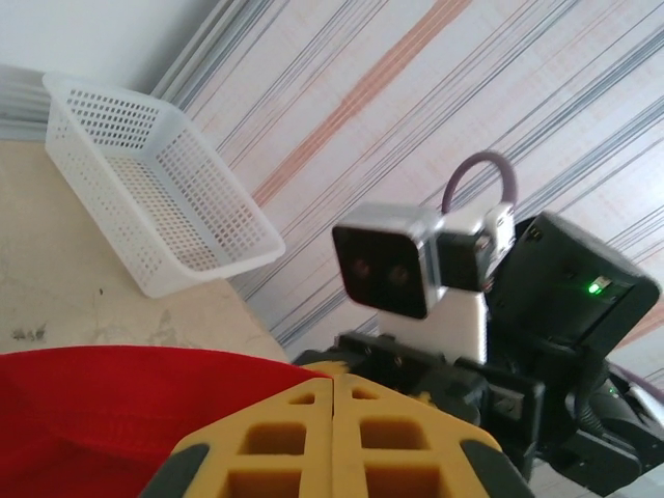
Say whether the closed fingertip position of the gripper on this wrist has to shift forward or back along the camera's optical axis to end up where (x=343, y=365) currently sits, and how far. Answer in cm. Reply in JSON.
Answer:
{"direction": "forward", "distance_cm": 7.8}

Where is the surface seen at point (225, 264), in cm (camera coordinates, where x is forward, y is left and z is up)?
(70.1, 17.7, -3.1)

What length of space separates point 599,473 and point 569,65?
0.526m

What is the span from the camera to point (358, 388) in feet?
0.273

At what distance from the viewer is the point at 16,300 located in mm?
410

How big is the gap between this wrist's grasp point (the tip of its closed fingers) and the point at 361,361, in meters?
0.087

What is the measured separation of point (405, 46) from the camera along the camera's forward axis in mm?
607

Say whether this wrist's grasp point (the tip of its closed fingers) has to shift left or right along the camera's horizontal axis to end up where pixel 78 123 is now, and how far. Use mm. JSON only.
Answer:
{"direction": "left", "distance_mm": 311}

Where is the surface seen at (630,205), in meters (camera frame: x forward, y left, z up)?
(0.556, -0.421, 0.056)

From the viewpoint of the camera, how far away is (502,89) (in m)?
0.579

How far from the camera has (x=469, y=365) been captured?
0.173 metres

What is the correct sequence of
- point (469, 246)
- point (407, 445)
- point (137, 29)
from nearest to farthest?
point (407, 445) < point (469, 246) < point (137, 29)

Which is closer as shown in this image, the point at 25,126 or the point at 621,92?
the point at 621,92

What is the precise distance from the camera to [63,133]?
1.725 feet

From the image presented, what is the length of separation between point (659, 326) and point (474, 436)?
0.682 metres

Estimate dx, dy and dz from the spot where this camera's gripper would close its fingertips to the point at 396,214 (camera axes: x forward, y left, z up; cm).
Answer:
(6.7, -2.7, 4.7)

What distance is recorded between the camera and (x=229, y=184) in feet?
2.329

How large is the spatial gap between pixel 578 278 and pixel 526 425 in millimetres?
85

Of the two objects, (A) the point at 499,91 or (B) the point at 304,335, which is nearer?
(A) the point at 499,91

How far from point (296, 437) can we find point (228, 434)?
0.49 inches

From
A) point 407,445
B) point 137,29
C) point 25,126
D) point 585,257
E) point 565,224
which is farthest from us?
point 137,29

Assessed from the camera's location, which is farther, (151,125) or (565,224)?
(151,125)

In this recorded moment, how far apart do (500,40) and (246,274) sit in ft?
1.845

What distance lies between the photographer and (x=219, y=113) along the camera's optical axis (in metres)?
0.721

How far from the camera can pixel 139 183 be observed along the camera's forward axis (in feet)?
2.225

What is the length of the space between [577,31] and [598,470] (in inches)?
21.74

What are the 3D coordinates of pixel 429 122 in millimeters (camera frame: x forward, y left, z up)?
(618, -155, 189)
